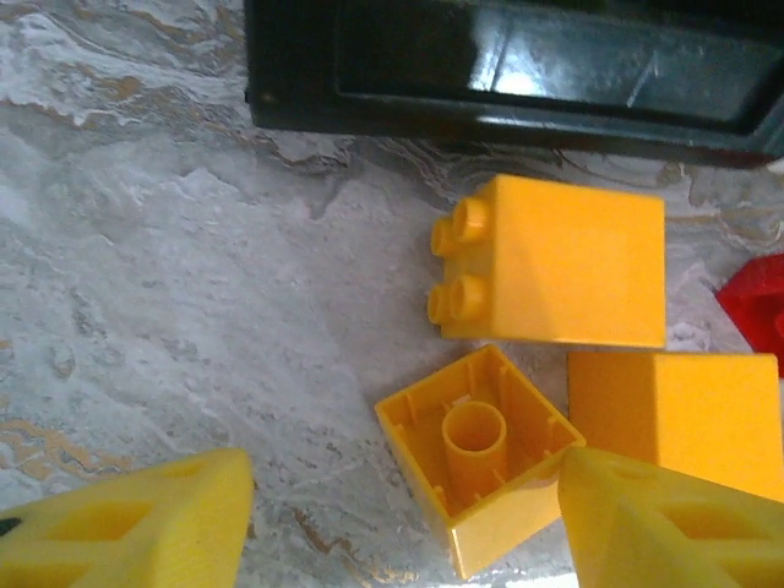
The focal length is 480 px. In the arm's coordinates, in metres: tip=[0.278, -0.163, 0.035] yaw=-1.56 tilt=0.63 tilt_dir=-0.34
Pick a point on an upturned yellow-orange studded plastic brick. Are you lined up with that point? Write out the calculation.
Upturned yellow-orange studded plastic brick: pixel (478, 461)
Going straight down, the gripper lands at: (385, 457)
Gap right in the picture ~ 0.015 m
Gap up in the picture ~ 0.003 m
Picture right, in the arm's axes = (cos(yaw), sin(yaw)) = (cos(-1.56), sin(-1.56)) = (0.011, -1.000)
Picture up, in the arm's axes = (-sin(yaw), cos(yaw)) = (1.000, 0.011)
Move = gap right * picture right + gap up * picture up = 0.015 * (0.011, -1.000) + 0.003 * (1.000, 0.011) = (0.003, -0.015) m
Goal = tip + move = (0.278, -0.163) + (0.003, -0.015) = (0.281, -0.178) m
Length of the move = sqrt(0.003**2 + (-0.015)**2) = 0.015 m
Lined up (within 0.02 m)? 0.015 < 0.02, so yes
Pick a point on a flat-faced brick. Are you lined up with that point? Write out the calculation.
Flat-faced brick: pixel (681, 410)
Going straight down, the gripper lands at: (385, 457)
Gap right in the picture ~ 0.056 m
Gap up in the picture ~ 0.012 m
Picture right, in the arm's axes = (cos(yaw), sin(yaw)) = (cos(-1.56), sin(-1.56)) = (0.011, -1.000)
Picture up, in the arm's axes = (-sin(yaw), cos(yaw)) = (1.000, 0.011)
Move = gap right * picture right + gap up * picture up = 0.056 * (0.011, -1.000) + 0.012 * (1.000, 0.011) = (0.013, -0.056) m
Goal = tip + move = (0.278, -0.163) + (0.013, -0.056) = (0.291, -0.219) m
Length of the move = sqrt(0.013**2 + (-0.056)**2) = 0.057 m
Lined up (within 0.02 m)? 0.057 >= 0.02, so no
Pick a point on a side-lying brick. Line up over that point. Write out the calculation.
Side-lying brick: pixel (565, 262)
Going straight down, the gripper lands at: (385, 457)
Gap right in the picture ~ 0.029 m
Gap up in the picture ~ 0.042 m
Picture right, in the arm's axes = (cos(yaw), sin(yaw)) = (cos(-1.56), sin(-1.56)) = (0.011, -1.000)
Picture up, in the arm's axes = (-sin(yaw), cos(yaw)) = (1.000, 0.011)
Move = gap right * picture right + gap up * picture up = 0.029 * (0.011, -1.000) + 0.042 * (1.000, 0.011) = (0.042, -0.029) m
Goal = tip + move = (0.278, -0.163) + (0.042, -0.029) = (0.320, -0.192) m
Length of the move = sqrt(0.042**2 + (-0.029)**2) = 0.051 m
Lined up before the move (within 0.02 m)? 0.051 >= 0.02, so no
